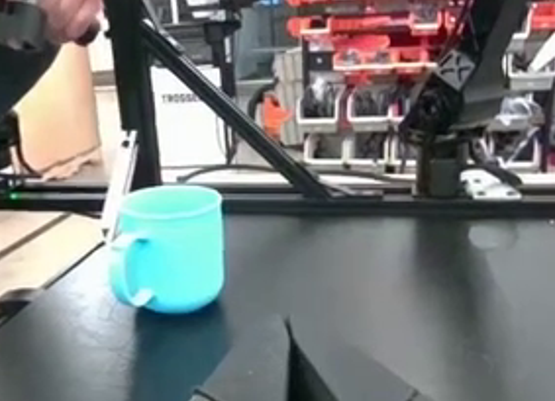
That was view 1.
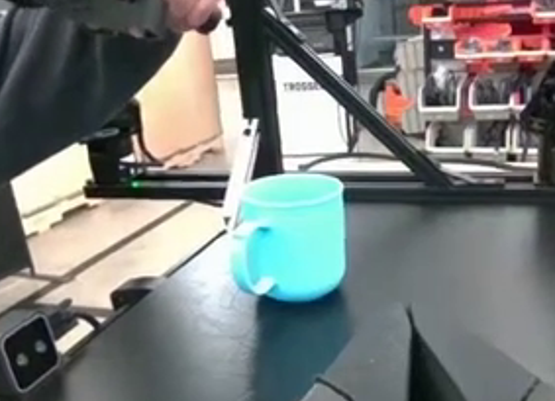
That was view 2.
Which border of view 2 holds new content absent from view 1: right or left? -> left
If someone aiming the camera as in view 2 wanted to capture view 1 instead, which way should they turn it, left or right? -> right
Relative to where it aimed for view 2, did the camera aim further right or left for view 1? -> right
